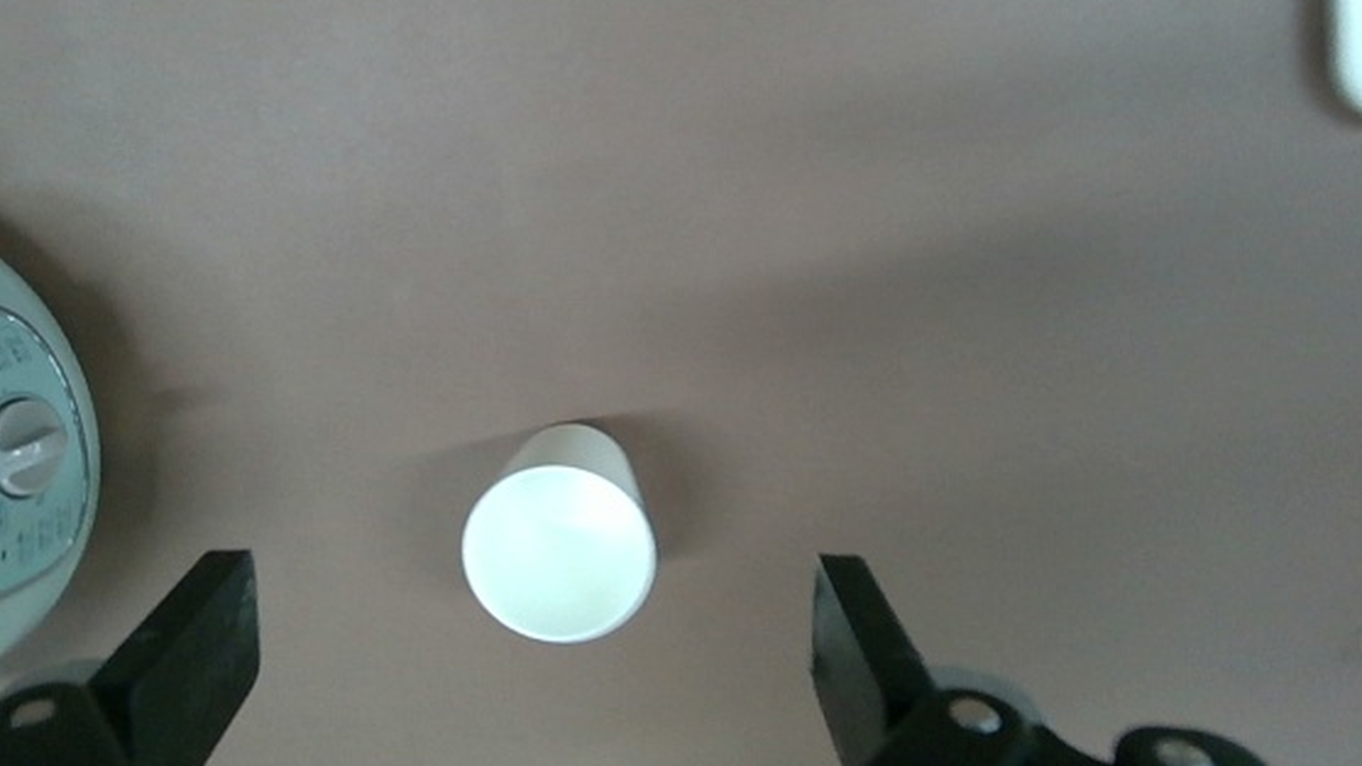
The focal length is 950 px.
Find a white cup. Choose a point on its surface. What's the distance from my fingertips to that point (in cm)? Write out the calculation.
Where the fingertips would meet: pixel (535, 606), depth: about 16.4 cm
White cup: pixel (556, 542), depth: about 38.5 cm
Forward = object depth - fingertip depth = 38.5 - 16.4 = 22.1 cm
Right of the fingertips: about -0.5 cm
Down from the fingertips: about 5.7 cm
Straight-line distance = sqrt(forward^2 + right^2 + down^2) = sqrt(22.1^2 + (-0.5)^2 + 5.7^2) = 22.8 cm
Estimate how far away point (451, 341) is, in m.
0.459
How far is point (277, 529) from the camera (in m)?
0.477
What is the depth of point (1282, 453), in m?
0.450
